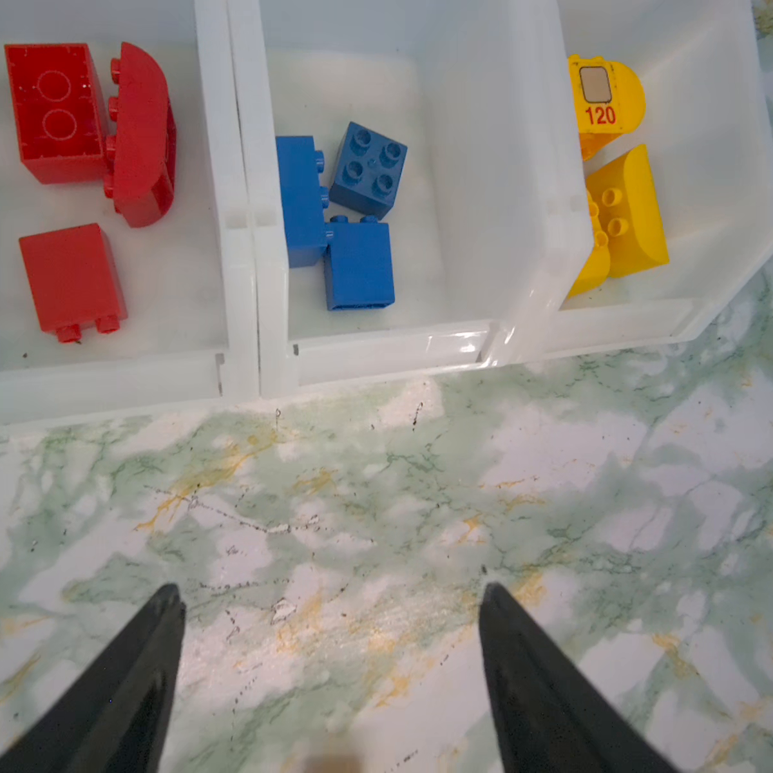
Compared with the fingertips, the red lego @ (141, 154) sits off to the side by 76mm to the left.
Right now, the red block @ (67, 259) is 170mm from the gripper tips.
In the eye-in-hand camera, the up/down gap between the gripper's aim and the red lego @ (141, 154) is 79mm up.
To aim directly at the translucent white plastic bin @ (450, 76), the end effector must shift, in its own camera frame, up.
From the hand's current position, the translucent white plastic bin @ (450, 76) is to the right.
For the fingertips to be even with the translucent white plastic bin @ (450, 76), the arm must advance 192mm.
